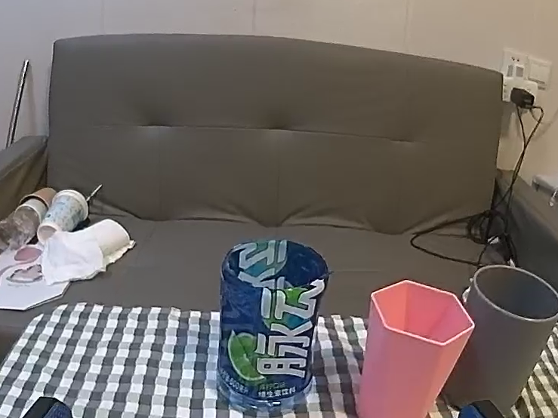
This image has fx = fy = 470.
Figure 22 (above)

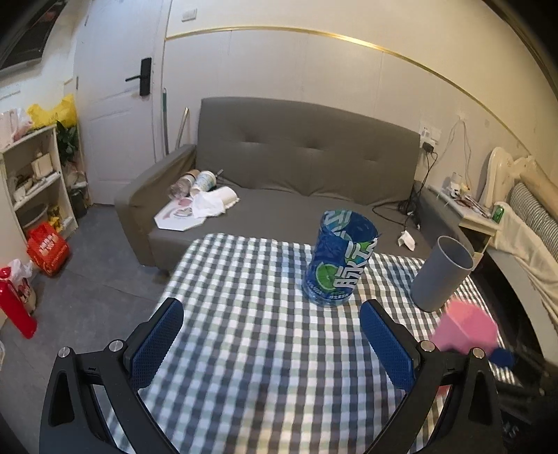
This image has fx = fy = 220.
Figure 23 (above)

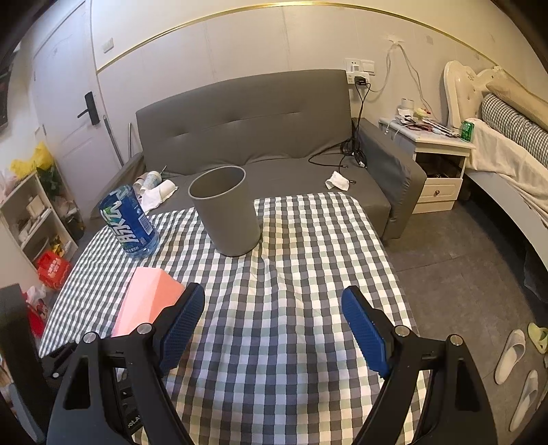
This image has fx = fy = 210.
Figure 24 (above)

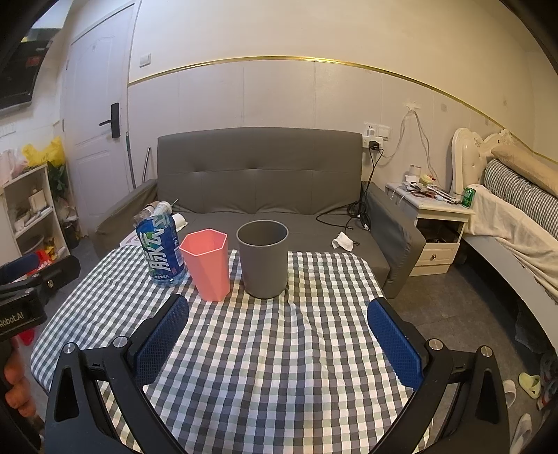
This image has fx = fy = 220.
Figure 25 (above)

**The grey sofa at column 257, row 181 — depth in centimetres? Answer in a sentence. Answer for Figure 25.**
From the lens, the grey sofa at column 257, row 181 is about 107.9 cm away.

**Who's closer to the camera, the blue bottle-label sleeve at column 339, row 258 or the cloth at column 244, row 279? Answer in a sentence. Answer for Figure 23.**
Between the cloth at column 244, row 279 and the blue bottle-label sleeve at column 339, row 258, the nearer to the camera turns out to be the blue bottle-label sleeve.

